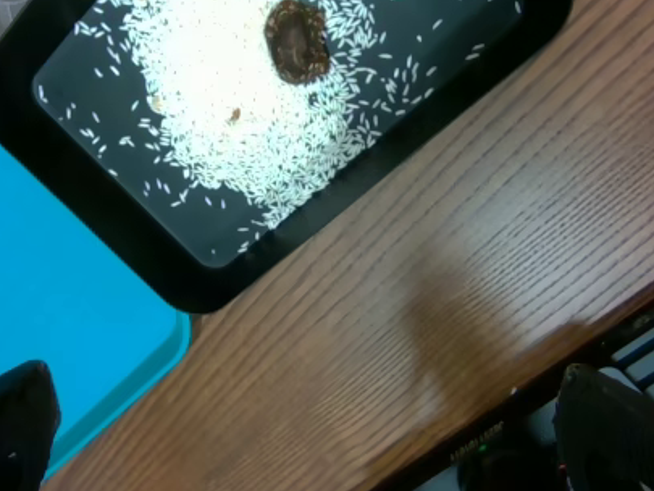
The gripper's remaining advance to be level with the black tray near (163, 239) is 23 cm.
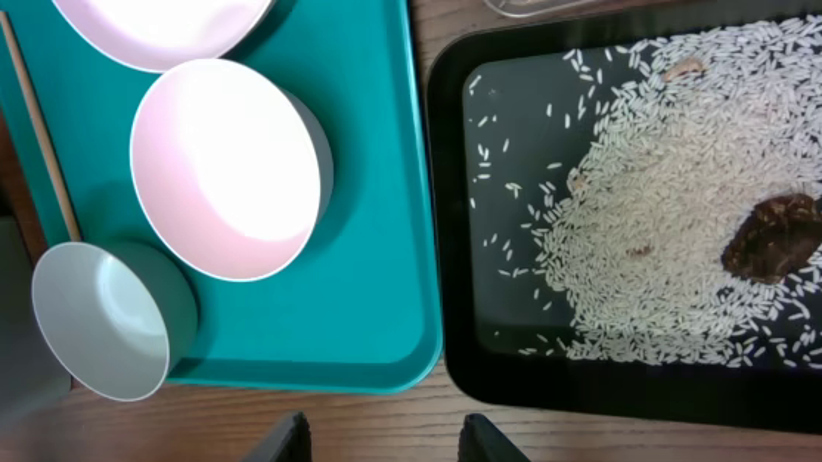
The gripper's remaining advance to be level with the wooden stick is 29 cm.
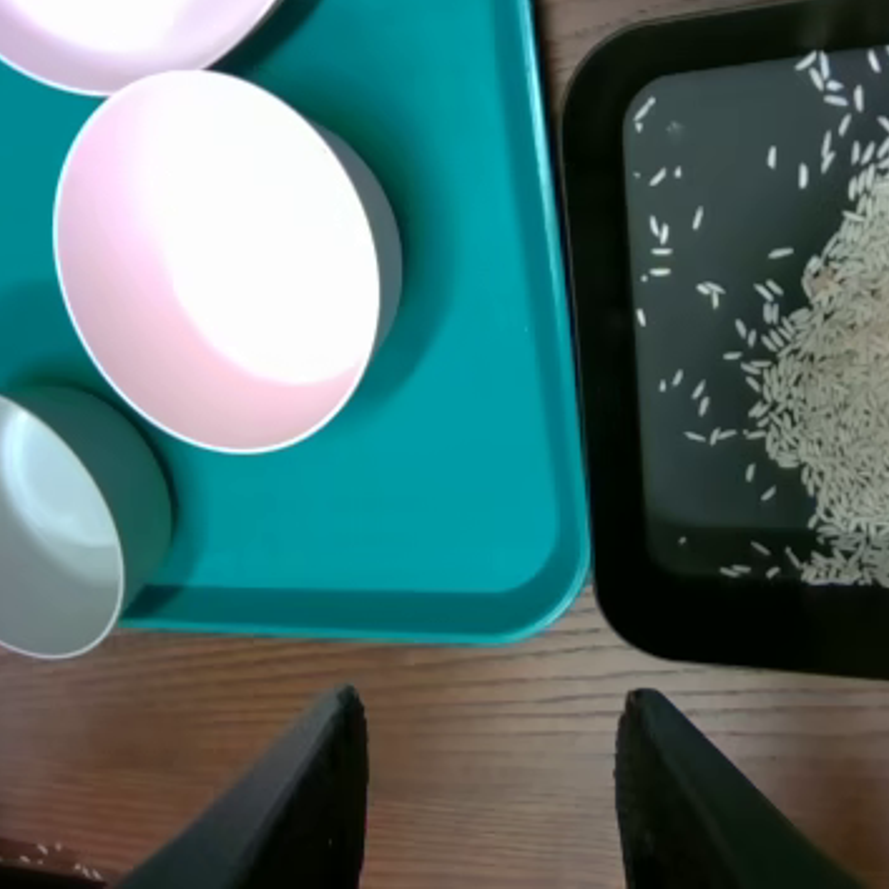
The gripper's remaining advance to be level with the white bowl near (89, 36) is 24 cm.
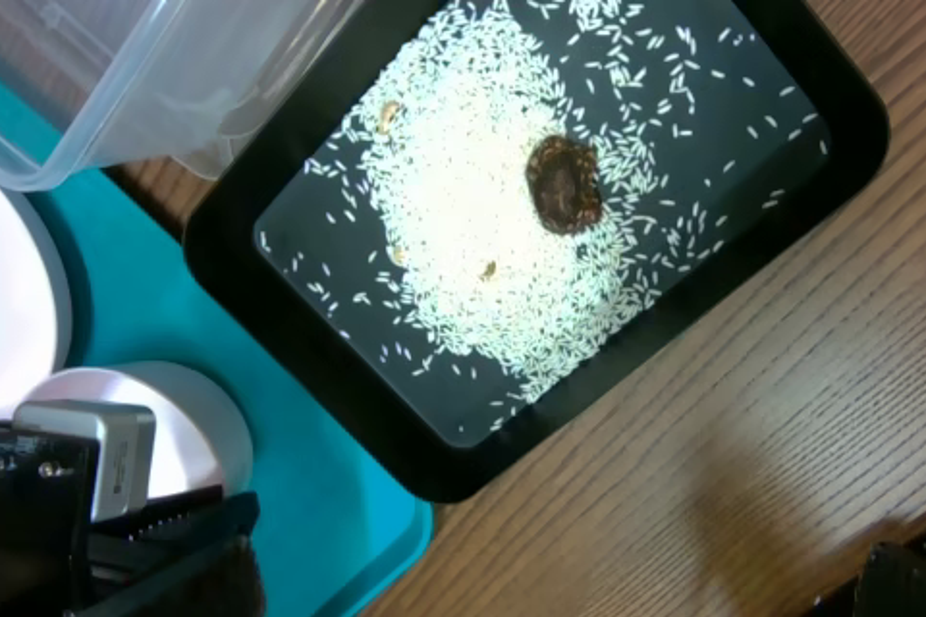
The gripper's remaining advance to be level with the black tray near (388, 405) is 22 cm.
